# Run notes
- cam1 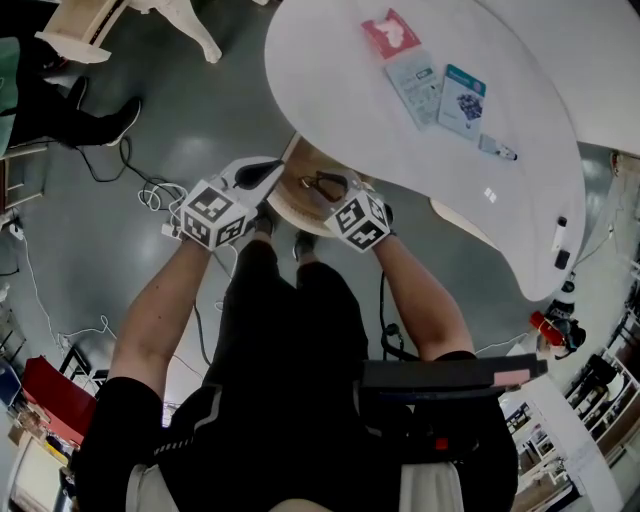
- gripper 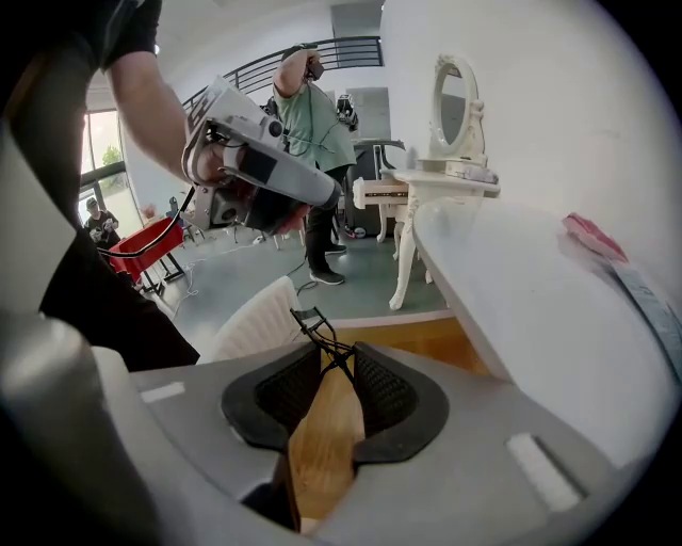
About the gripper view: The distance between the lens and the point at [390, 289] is 114.6 cm.
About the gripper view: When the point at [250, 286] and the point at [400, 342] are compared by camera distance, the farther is the point at [250, 286].
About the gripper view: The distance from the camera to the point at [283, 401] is 6.4 cm.
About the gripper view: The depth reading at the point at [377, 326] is 19.4 cm.
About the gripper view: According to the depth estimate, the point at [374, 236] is 189.2 cm from the camera.
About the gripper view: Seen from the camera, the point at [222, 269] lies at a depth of 166.9 cm.
